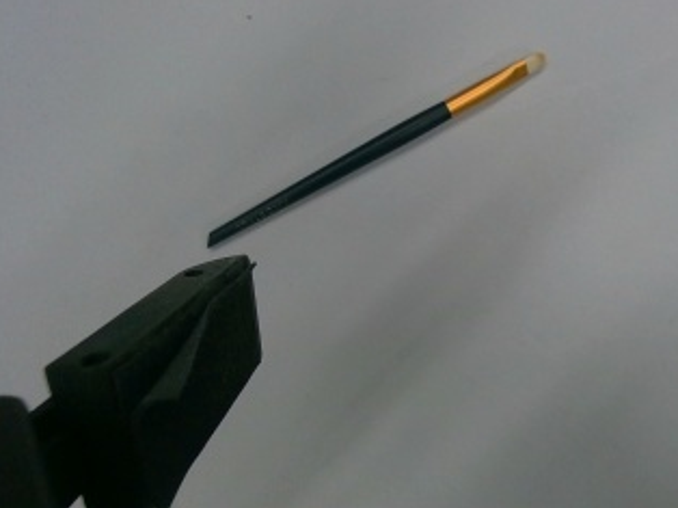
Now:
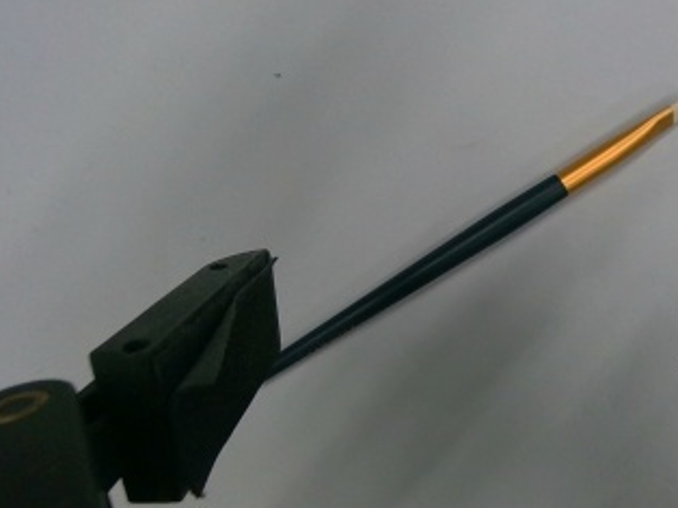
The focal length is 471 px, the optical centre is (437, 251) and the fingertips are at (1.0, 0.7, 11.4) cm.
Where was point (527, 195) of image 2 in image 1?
[420, 115]
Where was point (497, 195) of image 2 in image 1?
[402, 115]
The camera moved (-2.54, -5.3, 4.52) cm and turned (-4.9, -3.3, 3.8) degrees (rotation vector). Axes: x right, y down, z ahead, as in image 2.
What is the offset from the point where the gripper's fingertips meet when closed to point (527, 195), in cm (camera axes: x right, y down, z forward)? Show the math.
Match in image 1: (420, 115)
Lens distortion: small
With the camera's turn undone = (420, 115) rotated by (4.9, 3.3, -3.8) degrees = (436, 71)
Parallax in y = 71 - 195 = -124 px
Pixels from centre = 71 - 251 = -180 px
Depth = (focal length * move down - pixels from centre * move ahead) / parallax = (471 * (-5.3) - (-180) * 4.52) / (-124) = (-2496.3 - (-813.6)) / (-124) = -1682.7 / (-124) = 13.6 cm
Right of the camera = (x - centre x) * depth / focal length = (527 - 437) * 13.6 / 471 = 2.6 cm
Down from the camera = (y - centre y) * depth / focal length = (195 - 251) * 13.6 / 471 = -1.6 cm
Offset = (right, down, depth) - fingertips = (2.6, -1.6, 13.6) - (1.0, 0.7, 11.4) = (1.6, -2.3, 2.2) cm
Between the fingers? no
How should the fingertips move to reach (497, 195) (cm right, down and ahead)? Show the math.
Match in image 1: (402, 115)
Lens distortion: small
With the camera's turn undone = (402, 115) rotated by (4.9, 3.3, -3.8) degrees = (418, 73)
Parallax in y = 73 - 195 = -122 px
Pixels from centre = 73 - 251 = -178 px
Depth = (focal length * move down - pixels from centre * move ahead) / parallax = (471 * (-5.3) - (-178) * 4.52) / (-122) = (-2496.3 - (-804.56)) / (-122) = -1691.74 / (-122) = 13.9 cm
Right of the camera = (x - centre x) * depth / focal length = (497 - 437) * 13.9 / 471 = 1.8 cm
Down from the camera = (y - centre y) * depth / focal length = (195 - 251) * 13.9 / 471 = -1.7 cm
Offset = (right, down, depth) - fingertips = (1.8, -1.7, 13.9) - (1.0, 0.7, 11.4) = (0.8, -2.4, 2.5) cm
Between the fingers? no
